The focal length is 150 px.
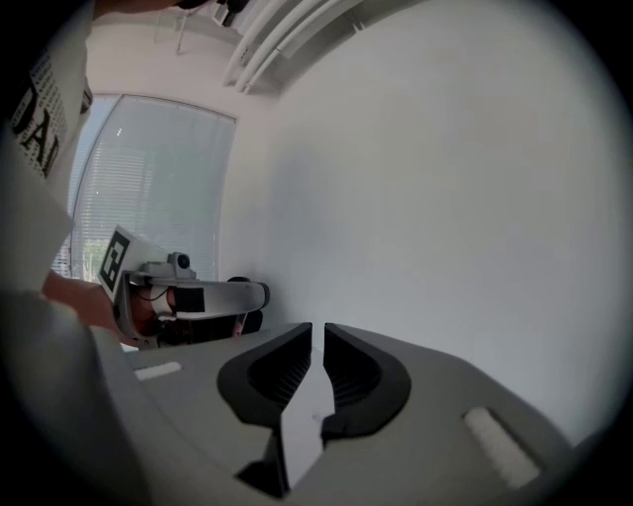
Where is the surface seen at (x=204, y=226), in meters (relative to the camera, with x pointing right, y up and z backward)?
(-0.863, 0.182, -0.969)

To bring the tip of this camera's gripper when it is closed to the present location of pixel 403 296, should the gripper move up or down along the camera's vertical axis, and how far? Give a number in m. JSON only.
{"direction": "down", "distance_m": 0.084}

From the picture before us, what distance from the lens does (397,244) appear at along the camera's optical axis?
0.414 metres

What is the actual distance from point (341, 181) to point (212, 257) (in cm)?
107.3

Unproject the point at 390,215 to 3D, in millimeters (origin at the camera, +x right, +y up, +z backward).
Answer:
(222, 107, -428)

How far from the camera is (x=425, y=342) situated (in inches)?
13.21

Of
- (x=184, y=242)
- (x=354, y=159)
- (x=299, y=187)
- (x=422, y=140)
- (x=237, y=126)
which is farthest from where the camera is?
(x=237, y=126)

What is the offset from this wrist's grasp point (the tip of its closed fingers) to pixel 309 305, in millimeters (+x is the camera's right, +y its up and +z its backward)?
(-36, -215, -593)

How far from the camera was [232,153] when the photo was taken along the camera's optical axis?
1.062 m

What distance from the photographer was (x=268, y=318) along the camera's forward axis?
3.318 feet

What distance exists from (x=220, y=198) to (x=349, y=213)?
1069 millimetres

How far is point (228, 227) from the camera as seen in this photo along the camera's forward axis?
3.548 feet

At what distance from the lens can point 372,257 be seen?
47.4 centimetres

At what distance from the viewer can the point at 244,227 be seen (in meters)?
1.170

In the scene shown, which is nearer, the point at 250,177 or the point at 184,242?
the point at 184,242

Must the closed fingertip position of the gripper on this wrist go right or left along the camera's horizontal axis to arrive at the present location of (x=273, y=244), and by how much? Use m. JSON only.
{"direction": "left", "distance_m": 0.277}

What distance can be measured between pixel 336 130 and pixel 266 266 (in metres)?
0.898

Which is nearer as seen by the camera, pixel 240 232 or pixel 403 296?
pixel 403 296

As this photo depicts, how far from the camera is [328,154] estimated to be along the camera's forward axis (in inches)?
23.94

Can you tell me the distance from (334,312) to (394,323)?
244 mm

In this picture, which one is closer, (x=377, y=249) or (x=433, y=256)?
(x=433, y=256)

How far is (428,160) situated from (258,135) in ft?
4.656

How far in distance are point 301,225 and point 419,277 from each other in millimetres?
557

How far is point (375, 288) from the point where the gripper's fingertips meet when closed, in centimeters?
41.2

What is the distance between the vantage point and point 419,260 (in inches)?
14.42

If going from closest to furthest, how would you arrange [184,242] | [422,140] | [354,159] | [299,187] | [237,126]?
[422,140], [354,159], [299,187], [184,242], [237,126]

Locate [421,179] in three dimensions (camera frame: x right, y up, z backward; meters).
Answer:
(0.296, 0.204, -0.352)
